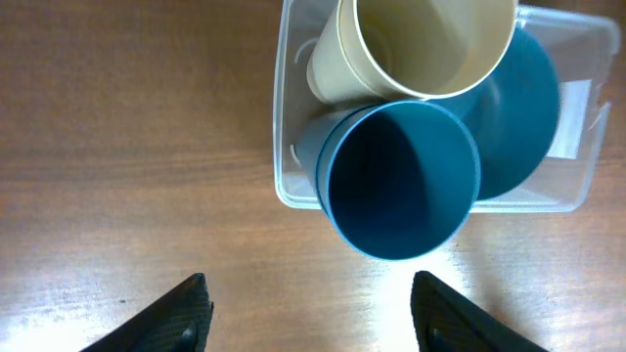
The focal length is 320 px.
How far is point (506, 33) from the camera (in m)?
0.15
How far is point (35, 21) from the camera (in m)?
0.30
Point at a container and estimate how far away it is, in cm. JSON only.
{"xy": [579, 37], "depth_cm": 30.6}
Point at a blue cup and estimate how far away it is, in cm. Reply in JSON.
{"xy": [362, 162], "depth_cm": 34.0}
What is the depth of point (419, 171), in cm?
23.2
